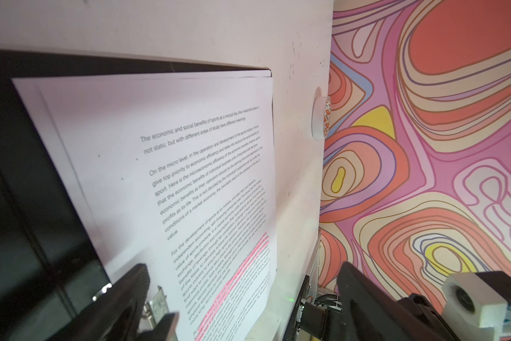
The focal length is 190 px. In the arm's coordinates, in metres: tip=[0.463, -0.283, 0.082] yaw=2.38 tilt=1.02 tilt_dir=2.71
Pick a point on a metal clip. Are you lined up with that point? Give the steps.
Metal clip: at (159, 301)
Going straight down, the gripper lands at: (160, 240)
Gap right in the picture ≈ -0.005 m
Gap up in the picture ≈ -0.042 m
Picture right, in the arm's axes = (cos(yaw), sin(yaw)) = (cos(2.38), sin(2.38)) = (-0.724, 0.690)
Picture up, in the arm's axes = (-sin(yaw), cos(yaw)) = (-0.690, -0.724)
Move = gap right × picture right + gap up × picture up = -0.005 × (-0.724, 0.690) + (-0.042) × (-0.690, -0.724) = (0.033, 0.027) m
Goal = tip + move = (0.463, -0.283) + (0.033, 0.027) = (0.496, -0.256) m
Distance to move = √(0.033² + 0.027²) = 0.043 m
Lined up (within 0.02 m)? 0.043 ≥ 0.02, so no
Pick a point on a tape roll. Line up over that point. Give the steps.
Tape roll: at (321, 115)
Going straight down, the gripper lands at: (160, 240)
Gap right in the picture ≈ 0.393 m
Gap up in the picture ≈ 0.095 m
Picture right, in the arm's axes = (cos(yaw), sin(yaw)) = (cos(2.38), sin(2.38)) = (-0.724, 0.690)
Picture up, in the arm's axes = (-sin(yaw), cos(yaw)) = (-0.690, -0.724)
Move = gap right × picture right + gap up × picture up = 0.393 × (-0.724, 0.690) + 0.095 × (-0.690, -0.724) = (-0.350, 0.202) m
Goal = tip + move = (0.463, -0.283) + (-0.350, 0.202) = (0.113, -0.081) m
Distance to move = √((-0.350)² + 0.202²) = 0.404 m
Lined up already (within 0.02 m)? 0.404 ≥ 0.02, so no
